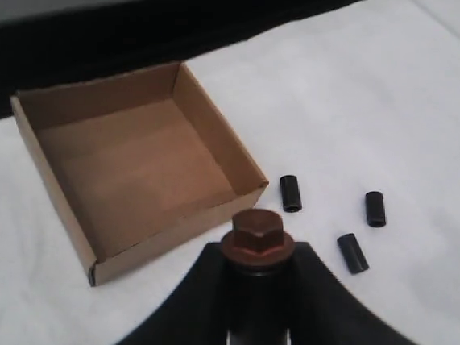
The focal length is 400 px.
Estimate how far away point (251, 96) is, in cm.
49.6
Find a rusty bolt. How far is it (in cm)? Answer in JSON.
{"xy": [256, 232], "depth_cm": 10.3}
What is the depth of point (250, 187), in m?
0.374
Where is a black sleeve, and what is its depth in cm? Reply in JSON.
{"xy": [353, 254], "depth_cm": 38.0}
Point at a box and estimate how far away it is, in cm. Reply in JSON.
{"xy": [237, 151], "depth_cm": 37.9}
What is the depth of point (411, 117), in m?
0.572
